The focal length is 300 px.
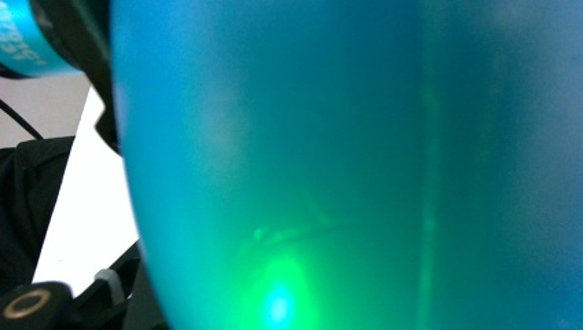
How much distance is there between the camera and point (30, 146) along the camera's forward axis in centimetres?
38.6

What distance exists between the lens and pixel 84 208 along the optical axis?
23.8 centimetres

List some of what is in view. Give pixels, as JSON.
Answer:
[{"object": "blue bottle wall", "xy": [344, 165]}]

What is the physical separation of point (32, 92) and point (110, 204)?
1.178 meters

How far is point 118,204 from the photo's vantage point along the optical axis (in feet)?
0.781

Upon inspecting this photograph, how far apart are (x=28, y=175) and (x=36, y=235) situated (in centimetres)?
7.7

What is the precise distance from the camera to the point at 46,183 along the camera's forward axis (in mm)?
357

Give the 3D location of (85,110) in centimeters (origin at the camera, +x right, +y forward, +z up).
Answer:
(-19.2, 27.8, 5.1)

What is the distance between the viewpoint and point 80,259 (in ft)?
0.724

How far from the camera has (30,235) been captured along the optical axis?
0.332m

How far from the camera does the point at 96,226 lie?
0.231m

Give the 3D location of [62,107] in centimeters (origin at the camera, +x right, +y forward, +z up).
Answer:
(-79.4, 103.0, 19.7)

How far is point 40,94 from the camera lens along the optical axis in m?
1.061

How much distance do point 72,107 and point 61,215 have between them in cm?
100.8
